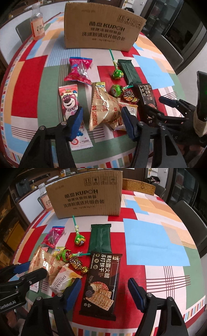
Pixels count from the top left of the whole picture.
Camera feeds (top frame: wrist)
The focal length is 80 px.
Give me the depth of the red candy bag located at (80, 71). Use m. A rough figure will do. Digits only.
0.16

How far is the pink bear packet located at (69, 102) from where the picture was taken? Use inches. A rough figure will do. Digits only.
5

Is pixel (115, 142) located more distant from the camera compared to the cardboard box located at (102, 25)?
No.

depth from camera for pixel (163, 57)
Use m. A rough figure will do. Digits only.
0.39

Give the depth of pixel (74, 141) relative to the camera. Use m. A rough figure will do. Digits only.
0.11

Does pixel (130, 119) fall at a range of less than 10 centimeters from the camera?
Yes.

